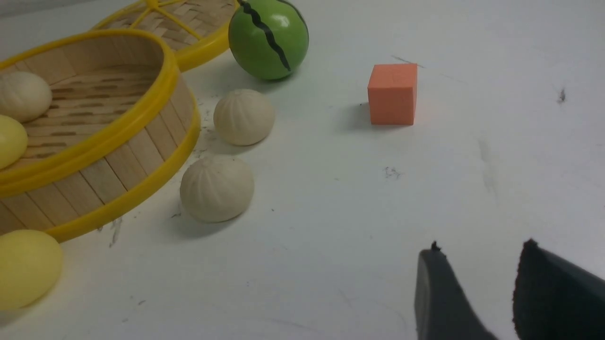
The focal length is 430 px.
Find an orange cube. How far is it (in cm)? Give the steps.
Pixel: (393, 94)
Opposite edges: (392, 63), (392, 124)
Span in pixels = 124 - 63 = 61 px
Physical span ≈ 4.7 cm
Depth = focal length * physical span / span in pixels = 430 * 4.7 / 61 = 33.1 cm
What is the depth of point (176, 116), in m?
0.345
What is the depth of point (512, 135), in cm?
30.6
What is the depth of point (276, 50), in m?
0.384
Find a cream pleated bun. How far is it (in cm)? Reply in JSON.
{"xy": [21, 94], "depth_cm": 38.6}
